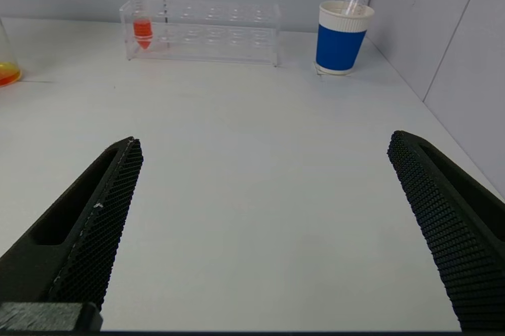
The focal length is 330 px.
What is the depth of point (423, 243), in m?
0.263
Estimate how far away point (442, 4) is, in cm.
41.5
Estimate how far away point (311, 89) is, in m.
0.462
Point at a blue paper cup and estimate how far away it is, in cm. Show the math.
Pixel: (342, 29)
Endpoints: (341, 74), (346, 16)
Span in pixels = √((346 - 341)² + (74 - 16)²) = 58 px
True span ≈ 8.7 cm
Distance from the camera = focal length × true span / span in pixels = 330 × 8.7 / 58 = 49.5 cm
